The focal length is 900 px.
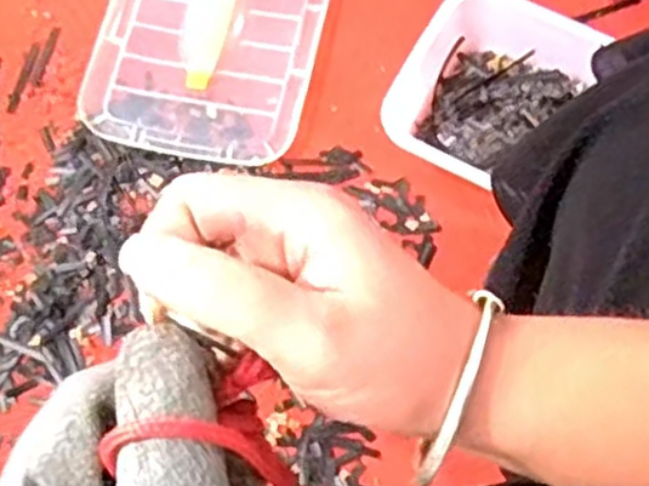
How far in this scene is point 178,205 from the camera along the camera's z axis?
0.898 feet

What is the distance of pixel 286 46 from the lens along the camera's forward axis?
102.2 centimetres

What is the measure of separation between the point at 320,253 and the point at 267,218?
0.066 feet

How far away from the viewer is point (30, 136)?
0.996 metres

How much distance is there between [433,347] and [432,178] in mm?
714

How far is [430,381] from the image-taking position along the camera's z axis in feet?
0.847

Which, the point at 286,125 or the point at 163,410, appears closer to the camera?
the point at 163,410

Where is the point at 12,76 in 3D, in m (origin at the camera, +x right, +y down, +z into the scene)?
(-0.360, -0.192, 1.030)

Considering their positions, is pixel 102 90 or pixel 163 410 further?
pixel 102 90

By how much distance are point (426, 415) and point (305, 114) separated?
2.484 feet

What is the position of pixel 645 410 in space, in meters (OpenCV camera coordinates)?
(0.096, 0.050, 0.272)

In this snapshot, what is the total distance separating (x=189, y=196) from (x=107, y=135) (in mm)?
745

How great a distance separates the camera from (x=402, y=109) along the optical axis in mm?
960

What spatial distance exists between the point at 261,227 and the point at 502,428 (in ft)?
0.312

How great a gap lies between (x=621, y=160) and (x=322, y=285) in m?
0.278

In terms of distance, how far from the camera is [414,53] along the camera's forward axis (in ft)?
3.204

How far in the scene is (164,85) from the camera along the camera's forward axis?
39.69 inches

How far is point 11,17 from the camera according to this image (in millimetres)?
1055

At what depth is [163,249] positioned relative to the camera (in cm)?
25.0

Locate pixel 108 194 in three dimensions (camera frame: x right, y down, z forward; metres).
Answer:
(-0.232, -0.052, 0.961)
